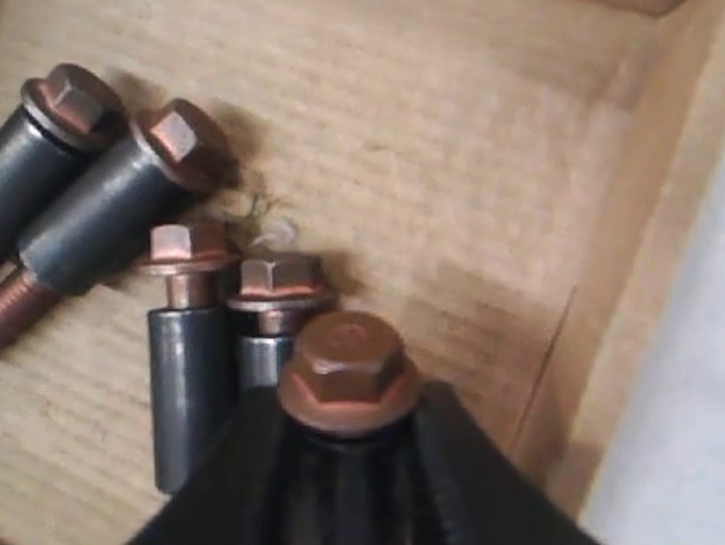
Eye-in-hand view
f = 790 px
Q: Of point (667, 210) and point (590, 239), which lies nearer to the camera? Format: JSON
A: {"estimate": "point (667, 210)"}
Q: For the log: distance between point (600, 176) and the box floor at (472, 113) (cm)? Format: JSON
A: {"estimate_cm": 2.6}
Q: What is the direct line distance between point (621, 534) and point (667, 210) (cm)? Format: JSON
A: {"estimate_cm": 7.1}
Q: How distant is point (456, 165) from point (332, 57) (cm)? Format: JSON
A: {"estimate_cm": 3.3}
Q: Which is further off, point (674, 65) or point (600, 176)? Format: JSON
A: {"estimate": "point (600, 176)"}
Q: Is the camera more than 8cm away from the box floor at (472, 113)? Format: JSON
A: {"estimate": true}
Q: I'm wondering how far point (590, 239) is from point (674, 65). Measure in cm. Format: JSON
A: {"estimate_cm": 3.8}
